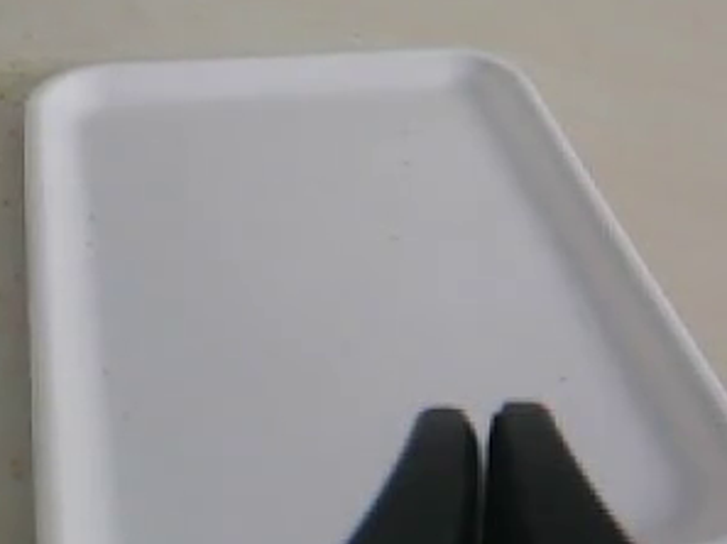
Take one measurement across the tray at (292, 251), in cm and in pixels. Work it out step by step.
True size ~ 20.2 cm
Opposite edges: (35, 375), (696, 348)
Size in the image = sqrt((696 - 35)**2 + (375 - 348)**2) = 662 px
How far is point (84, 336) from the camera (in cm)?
36.8
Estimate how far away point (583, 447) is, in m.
0.363
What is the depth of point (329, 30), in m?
0.539
